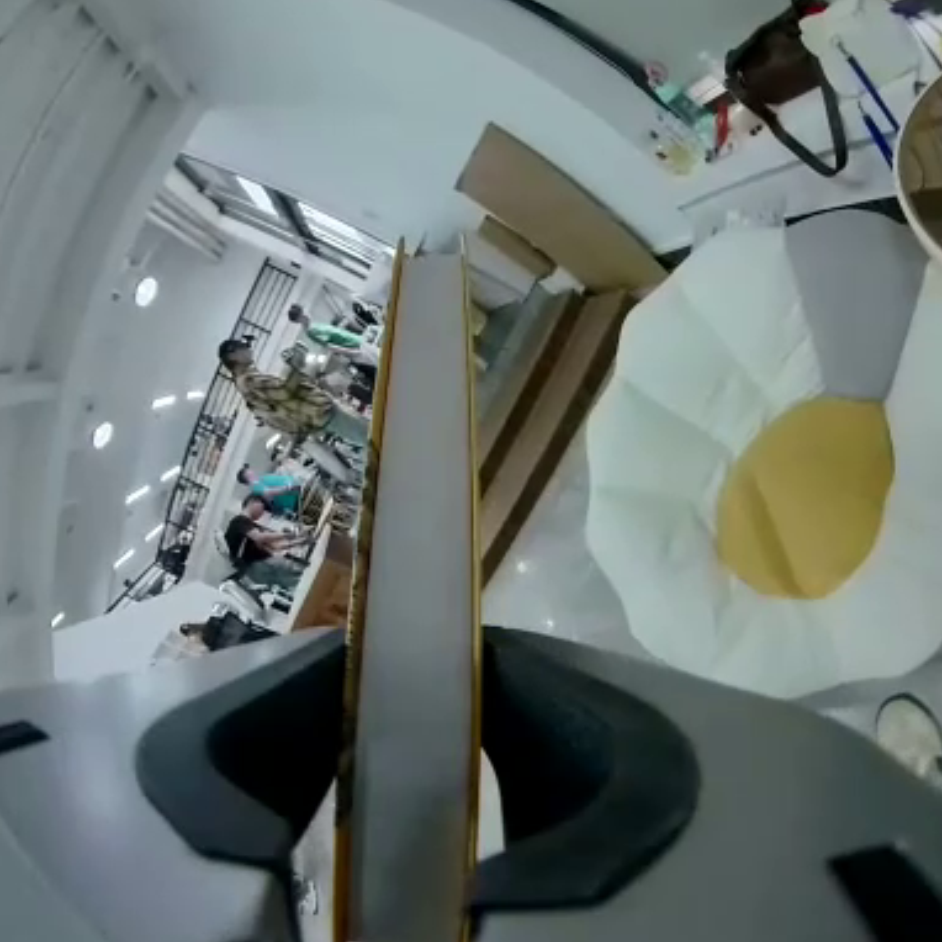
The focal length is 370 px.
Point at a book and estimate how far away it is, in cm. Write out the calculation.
Location: (410, 647)
Opposite edges: (353, 598), (478, 605)
Size in pixels = sqrt((478 - 353)^2 + (605 - 598)^2) = 125 px
Real size ≈ 3.3 cm
Depth = focal length * real size / size in pixels = 370 * 3.3 / 125 = 9.8 cm
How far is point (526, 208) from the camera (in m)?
1.607
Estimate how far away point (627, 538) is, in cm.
71.5
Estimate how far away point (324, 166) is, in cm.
214.6
